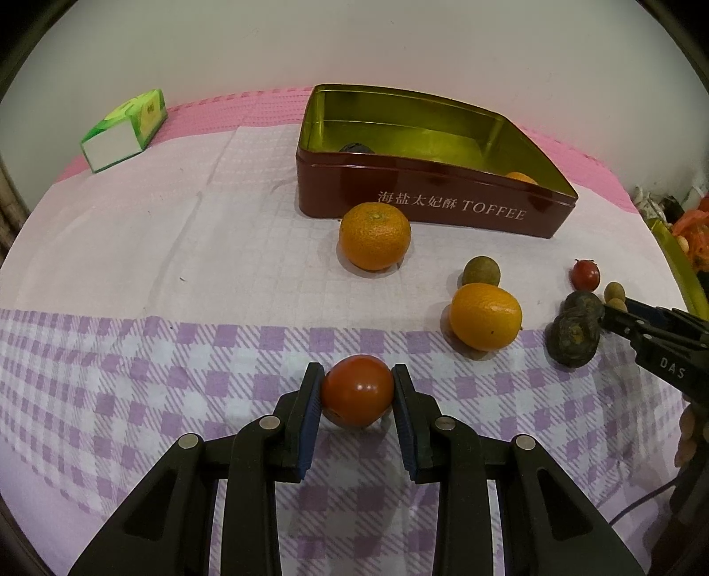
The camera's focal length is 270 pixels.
**The spot at (x=288, y=193) is how far from the camera, in centimetres? A rough figure will do. Say it as you would aloud.**
nineteen centimetres

**The spot at (x=325, y=323) is how far from the camera, in centimetres? A rough figure will do. Say it as you would aloud.**
fourteen centimetres

**The spot at (x=406, y=530) is how far from the camera, in centimetres? A rough figure will do. Say it as you would aloud.**
nine centimetres

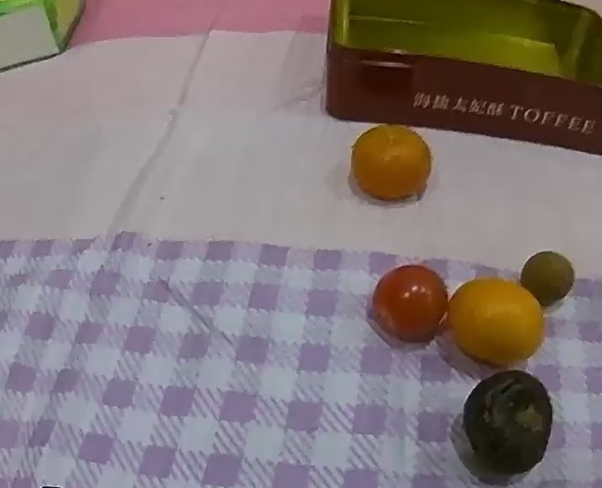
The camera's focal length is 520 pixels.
**The spot at (x=101, y=104) is how far from the camera, in centimetres? A rough figure will do. Say it as you would aloud.**
thirty-five centimetres

**The spot at (x=198, y=382) is how far from the camera, in centimetres? A rough figure will do. Say it as you would aloud.**
twenty centimetres

**The spot at (x=498, y=312) is how far from the camera, in centimetres? A rough figure will do. Say it as you would aloud.**
eighteen centimetres

